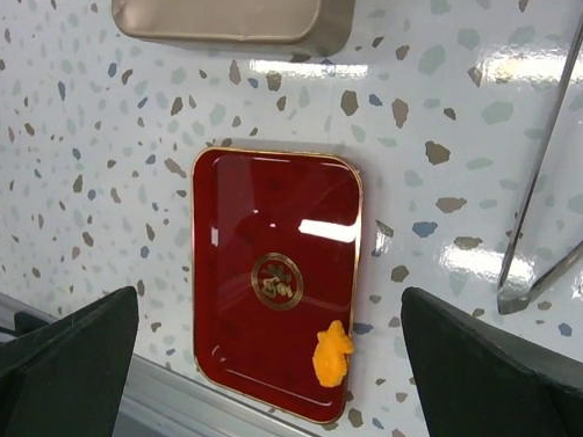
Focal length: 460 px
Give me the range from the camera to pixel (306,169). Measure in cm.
Approximately 38.5cm.
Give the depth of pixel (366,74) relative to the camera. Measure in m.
Approximately 0.352m.
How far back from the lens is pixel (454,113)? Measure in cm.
Approximately 32.7cm.
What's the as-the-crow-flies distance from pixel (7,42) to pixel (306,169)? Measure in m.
Approximately 0.438m.
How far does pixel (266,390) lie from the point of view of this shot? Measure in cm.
Approximately 44.1cm.
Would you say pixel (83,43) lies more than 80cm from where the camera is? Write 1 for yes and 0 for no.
0
